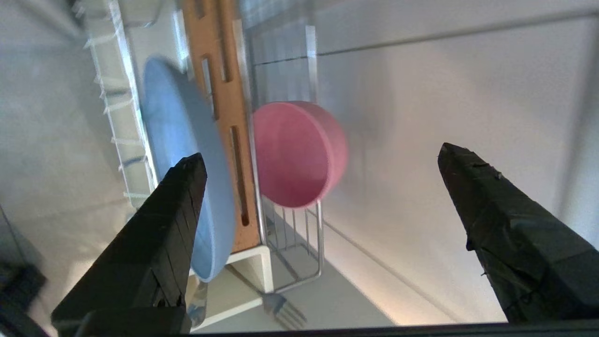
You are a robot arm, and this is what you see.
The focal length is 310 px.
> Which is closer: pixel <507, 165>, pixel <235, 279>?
Of pixel <507, 165> and pixel <235, 279>, the camera is closer to pixel <507, 165>.
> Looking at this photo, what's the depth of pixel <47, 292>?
In this image, the depth of pixel <47, 292> is roughly 78 cm.
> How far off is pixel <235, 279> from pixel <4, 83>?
The distance separating pixel <4, 83> and pixel <235, 279> is roughly 67 cm.
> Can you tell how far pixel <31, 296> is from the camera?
The depth at pixel <31, 296> is 71 cm.
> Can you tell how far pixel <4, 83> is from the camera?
The z-distance from the camera to pixel <4, 83> is 63 cm.
